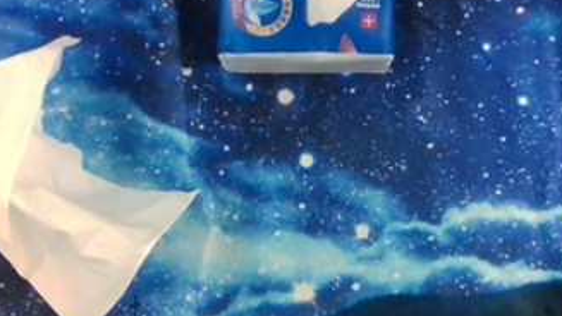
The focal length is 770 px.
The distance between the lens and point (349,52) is 404mm.
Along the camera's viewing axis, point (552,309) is 440mm out.
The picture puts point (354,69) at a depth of 433mm.
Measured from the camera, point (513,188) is 444mm away.
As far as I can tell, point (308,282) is 441mm from the camera.
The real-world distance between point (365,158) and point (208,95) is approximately 97mm.
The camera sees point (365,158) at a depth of 444mm.
